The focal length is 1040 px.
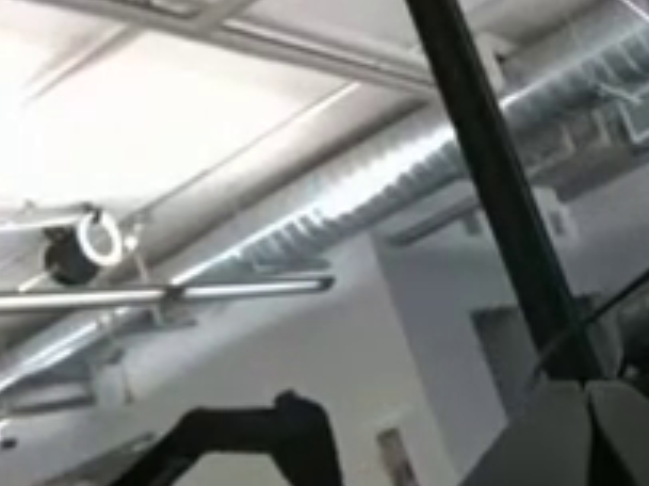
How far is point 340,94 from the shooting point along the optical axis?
525.2 centimetres

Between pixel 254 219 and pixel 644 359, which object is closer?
pixel 644 359

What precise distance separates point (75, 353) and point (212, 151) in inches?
59.49

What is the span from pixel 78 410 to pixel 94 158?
1.700 m

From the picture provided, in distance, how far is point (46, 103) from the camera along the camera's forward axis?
4593mm

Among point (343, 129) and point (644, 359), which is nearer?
point (644, 359)

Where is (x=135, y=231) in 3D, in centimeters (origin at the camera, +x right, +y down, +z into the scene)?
(-98.6, -5.9, 588.1)

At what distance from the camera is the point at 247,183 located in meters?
5.766

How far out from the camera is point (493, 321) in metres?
6.177

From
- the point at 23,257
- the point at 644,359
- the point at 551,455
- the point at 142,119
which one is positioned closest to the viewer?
the point at 551,455

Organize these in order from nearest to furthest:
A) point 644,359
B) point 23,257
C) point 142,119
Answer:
point 644,359
point 142,119
point 23,257

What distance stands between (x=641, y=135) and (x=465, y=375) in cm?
170.5

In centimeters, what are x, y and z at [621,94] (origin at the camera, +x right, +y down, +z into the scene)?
(161.4, -80.5, 544.9)

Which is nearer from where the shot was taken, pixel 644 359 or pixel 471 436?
pixel 644 359

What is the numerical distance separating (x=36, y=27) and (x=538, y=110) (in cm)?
255.9

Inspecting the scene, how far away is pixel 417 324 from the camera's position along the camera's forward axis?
596.2 cm

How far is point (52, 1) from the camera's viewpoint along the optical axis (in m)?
3.593

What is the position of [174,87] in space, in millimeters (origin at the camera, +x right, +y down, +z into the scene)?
(-637, -685, 4769)

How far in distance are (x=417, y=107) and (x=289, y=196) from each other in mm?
842

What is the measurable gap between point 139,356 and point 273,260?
38.38 inches

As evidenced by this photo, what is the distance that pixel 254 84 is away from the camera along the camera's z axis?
4.955 m

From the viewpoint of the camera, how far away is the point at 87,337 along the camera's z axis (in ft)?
19.919

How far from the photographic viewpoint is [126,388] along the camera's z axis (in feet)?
20.303
